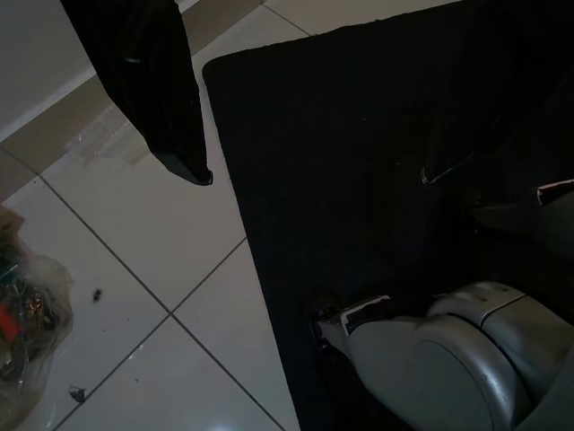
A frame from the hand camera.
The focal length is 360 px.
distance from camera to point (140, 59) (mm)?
65
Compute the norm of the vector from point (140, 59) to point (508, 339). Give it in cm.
21.7
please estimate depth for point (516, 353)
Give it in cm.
19.1
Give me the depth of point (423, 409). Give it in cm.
24.3
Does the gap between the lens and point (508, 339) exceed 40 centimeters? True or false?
False.
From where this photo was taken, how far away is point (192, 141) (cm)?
9.3
